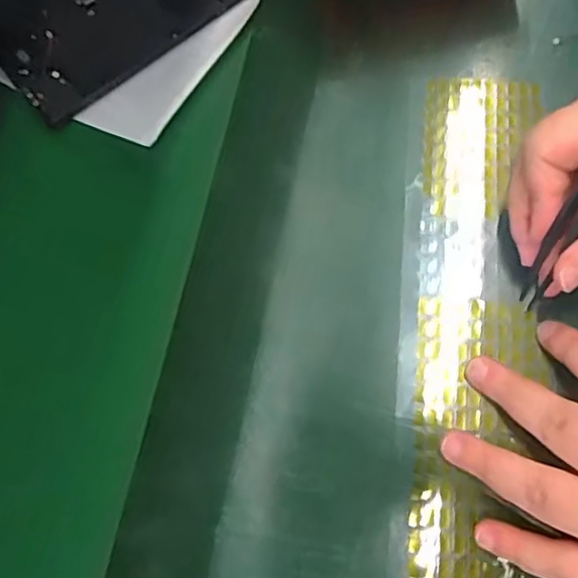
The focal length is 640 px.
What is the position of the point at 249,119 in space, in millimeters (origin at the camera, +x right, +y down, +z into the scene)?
(-19, -89, 340)

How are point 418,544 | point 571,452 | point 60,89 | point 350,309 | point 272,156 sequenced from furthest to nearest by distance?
point 60,89
point 272,156
point 350,309
point 418,544
point 571,452

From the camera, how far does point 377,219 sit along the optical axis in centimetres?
30.9

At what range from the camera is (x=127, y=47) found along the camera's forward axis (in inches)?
14.72

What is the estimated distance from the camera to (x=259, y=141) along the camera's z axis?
1.100 ft

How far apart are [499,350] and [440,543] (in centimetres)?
8.6

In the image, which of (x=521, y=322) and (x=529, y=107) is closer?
(x=521, y=322)

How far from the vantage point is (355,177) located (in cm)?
31.9

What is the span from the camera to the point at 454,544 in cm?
26.1

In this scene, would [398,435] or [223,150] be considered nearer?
[398,435]

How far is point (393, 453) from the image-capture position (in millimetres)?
277

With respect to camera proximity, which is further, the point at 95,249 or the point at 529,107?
the point at 95,249

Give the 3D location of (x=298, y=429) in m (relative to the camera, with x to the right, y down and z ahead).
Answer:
(0.005, 0.061, 0.286)

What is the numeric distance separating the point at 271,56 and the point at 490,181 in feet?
0.449

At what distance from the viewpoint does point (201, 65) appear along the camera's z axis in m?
0.359

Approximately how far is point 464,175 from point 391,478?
0.148m

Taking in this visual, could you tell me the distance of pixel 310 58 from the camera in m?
0.346

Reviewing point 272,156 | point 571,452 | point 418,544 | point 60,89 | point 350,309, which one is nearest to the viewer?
point 571,452

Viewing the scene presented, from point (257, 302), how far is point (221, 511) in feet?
0.304

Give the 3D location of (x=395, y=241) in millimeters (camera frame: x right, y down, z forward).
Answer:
(52, -23, 304)

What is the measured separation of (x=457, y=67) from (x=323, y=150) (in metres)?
0.086

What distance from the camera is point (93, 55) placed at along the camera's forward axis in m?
0.375

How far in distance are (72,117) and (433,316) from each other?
0.223m
